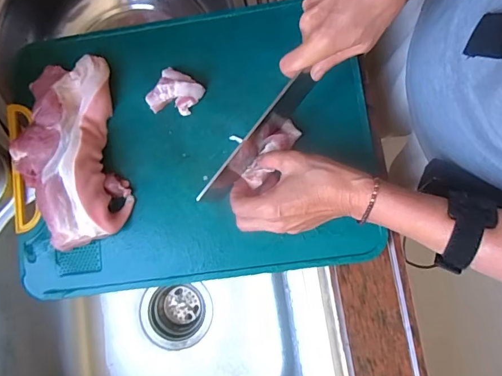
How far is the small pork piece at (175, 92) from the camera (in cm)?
45.3
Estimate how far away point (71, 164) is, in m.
0.41
